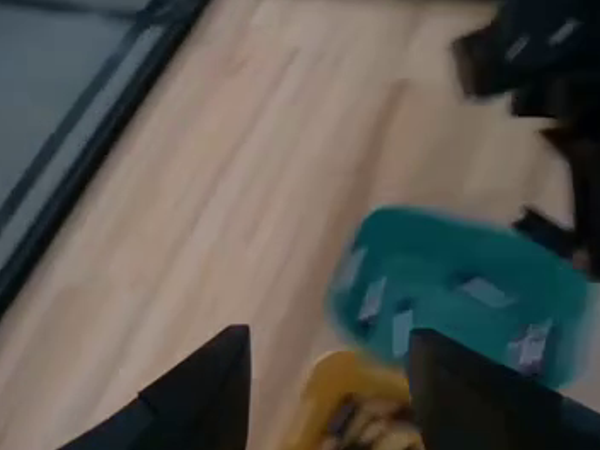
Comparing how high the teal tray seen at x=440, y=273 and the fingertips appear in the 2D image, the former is higher.
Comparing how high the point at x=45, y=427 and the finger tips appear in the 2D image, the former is lower.
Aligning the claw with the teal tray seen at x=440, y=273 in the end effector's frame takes 112 millimeters right and 100 millimeters down.
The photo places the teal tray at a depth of 416 millimeters.
